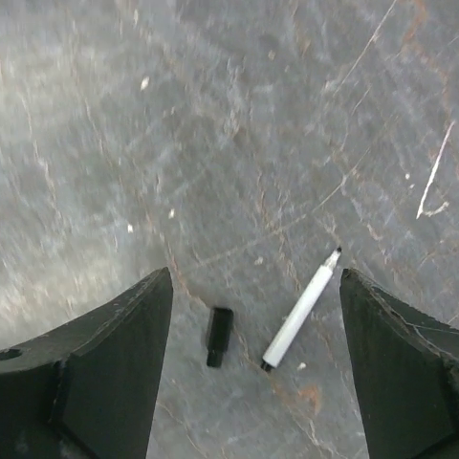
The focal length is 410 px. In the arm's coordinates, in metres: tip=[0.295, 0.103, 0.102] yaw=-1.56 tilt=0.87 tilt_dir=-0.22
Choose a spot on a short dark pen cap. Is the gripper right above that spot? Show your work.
Short dark pen cap: pixel (222, 317)
Going straight down, the gripper lands at: (215, 252)
Error right in the picture ≈ 0.003 m
Error up in the picture ≈ -0.037 m
Picture right, in the arm's axes = (cos(yaw), sin(yaw)) = (cos(-1.56), sin(-1.56)) = (0.011, -1.000)
Picture up, in the arm's axes = (-sin(yaw), cos(yaw)) = (1.000, 0.011)
Move = error right × picture right + error up × picture up = 0.003 × (0.011, -1.000) + (-0.037) × (1.000, 0.011) = (-0.037, -0.003) m
Goal = tip + move = (0.295, 0.103) + (-0.037, -0.003) = (0.258, 0.100) m
Distance to move = √((-0.037)² + (-0.003)²) = 0.037 m
Lined up (within 0.02 m)? 0.037 ≥ 0.02, so no
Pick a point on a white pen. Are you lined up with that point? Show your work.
White pen: pixel (278, 346)
Going straight down, the gripper lands at: (215, 252)
Error right in the picture ≈ 0.036 m
Error up in the picture ≈ -0.056 m
Picture right, in the arm's axes = (cos(yaw), sin(yaw)) = (cos(-1.56), sin(-1.56)) = (0.011, -1.000)
Picture up, in the arm's axes = (-sin(yaw), cos(yaw)) = (1.000, 0.011)
Move = error right × picture right + error up × picture up = 0.036 × (0.011, -1.000) + (-0.056) × (1.000, 0.011) = (-0.056, -0.037) m
Goal = tip + move = (0.295, 0.103) + (-0.056, -0.037) = (0.239, 0.066) m
Distance to move = √((-0.056)² + (-0.037)²) = 0.067 m
Lined up (within 0.02 m)? 0.067 ≥ 0.02, so no
